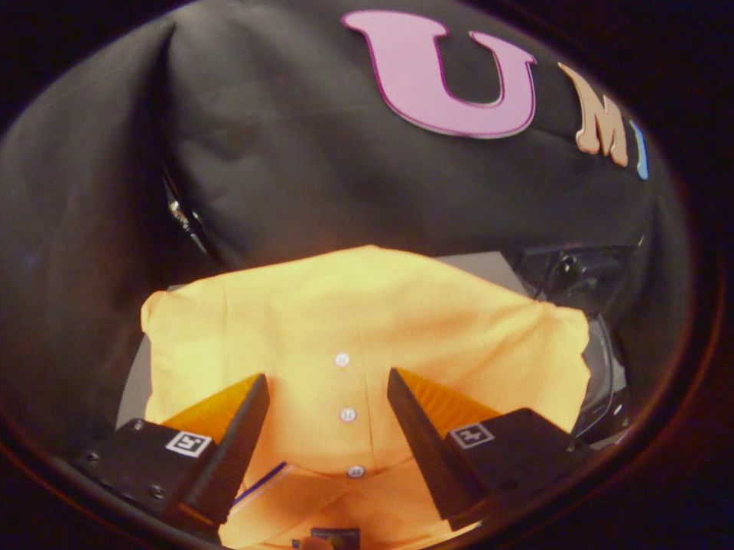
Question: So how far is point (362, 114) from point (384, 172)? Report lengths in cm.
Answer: 11.9 centimetres

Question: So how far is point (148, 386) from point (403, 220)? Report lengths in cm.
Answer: 48.2 centimetres

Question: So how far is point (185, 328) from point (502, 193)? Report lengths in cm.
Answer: 53.8 centimetres

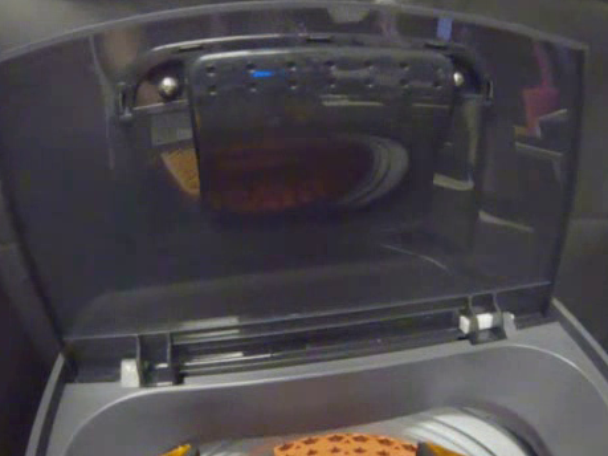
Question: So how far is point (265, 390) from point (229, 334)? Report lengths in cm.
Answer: 4.8 centimetres

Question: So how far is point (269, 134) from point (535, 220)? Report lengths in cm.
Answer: 18.0 centimetres

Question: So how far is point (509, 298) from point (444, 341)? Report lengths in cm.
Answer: 6.0 centimetres

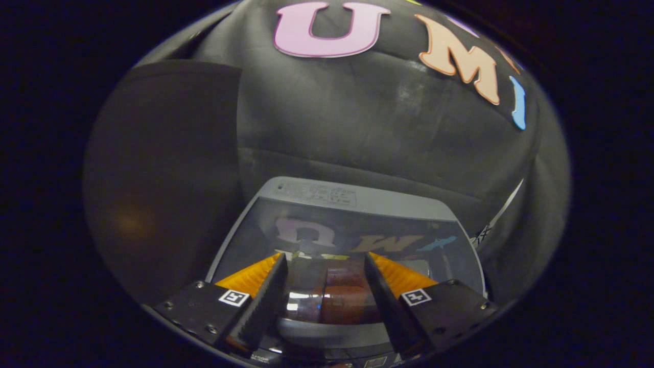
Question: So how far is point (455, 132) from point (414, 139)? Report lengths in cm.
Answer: 10.3 centimetres

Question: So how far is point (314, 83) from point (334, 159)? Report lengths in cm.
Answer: 16.9 centimetres

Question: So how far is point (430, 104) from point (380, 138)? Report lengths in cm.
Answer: 12.9 centimetres

